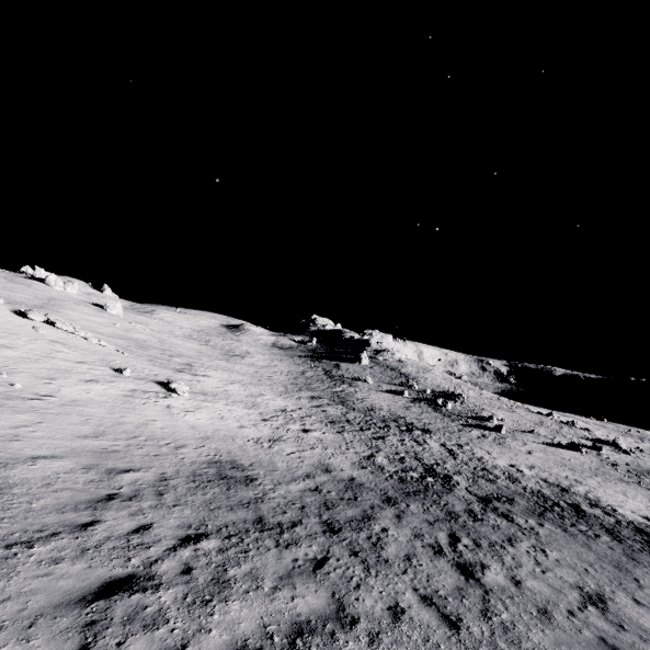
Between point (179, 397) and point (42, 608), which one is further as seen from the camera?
point (179, 397)

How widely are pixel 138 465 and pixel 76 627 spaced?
26.3ft

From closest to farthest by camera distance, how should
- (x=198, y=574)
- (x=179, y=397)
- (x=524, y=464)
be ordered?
(x=198, y=574)
(x=179, y=397)
(x=524, y=464)

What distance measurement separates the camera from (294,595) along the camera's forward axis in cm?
657

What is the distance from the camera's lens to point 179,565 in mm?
6911

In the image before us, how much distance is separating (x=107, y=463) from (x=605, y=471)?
35953 millimetres

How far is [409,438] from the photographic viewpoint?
93.7 feet

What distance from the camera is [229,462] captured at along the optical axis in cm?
1524

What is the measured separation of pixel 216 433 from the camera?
1901 cm

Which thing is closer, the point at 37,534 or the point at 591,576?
the point at 37,534

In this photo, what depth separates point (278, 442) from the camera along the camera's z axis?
67.2 ft

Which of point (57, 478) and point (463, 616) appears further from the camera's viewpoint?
point (57, 478)

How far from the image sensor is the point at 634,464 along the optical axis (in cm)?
3585

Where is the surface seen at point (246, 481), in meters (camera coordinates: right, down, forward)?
(-2.97, 5.98, 13.19)

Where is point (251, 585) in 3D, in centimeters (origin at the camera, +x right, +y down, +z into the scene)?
(-140, 502, 665)

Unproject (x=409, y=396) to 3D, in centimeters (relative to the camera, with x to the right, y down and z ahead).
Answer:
(1404, 1210, 5788)

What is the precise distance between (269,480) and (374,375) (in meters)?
58.4

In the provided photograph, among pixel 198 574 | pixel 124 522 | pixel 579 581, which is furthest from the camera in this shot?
pixel 579 581

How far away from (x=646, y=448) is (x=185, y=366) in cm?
6532

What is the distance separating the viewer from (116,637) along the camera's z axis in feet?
15.9

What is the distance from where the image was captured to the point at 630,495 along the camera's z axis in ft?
73.8

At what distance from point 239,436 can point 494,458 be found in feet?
64.6

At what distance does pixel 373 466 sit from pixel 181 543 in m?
13.3
